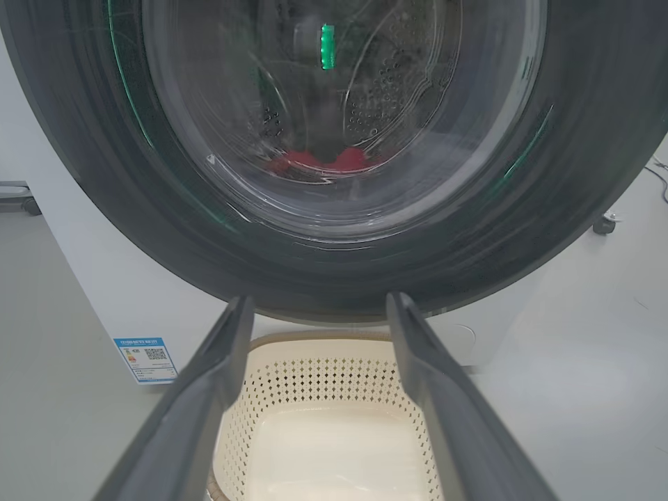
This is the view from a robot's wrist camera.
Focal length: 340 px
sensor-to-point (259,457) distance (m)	0.417
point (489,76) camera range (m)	0.326
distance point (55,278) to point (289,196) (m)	0.504
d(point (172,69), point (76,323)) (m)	0.446
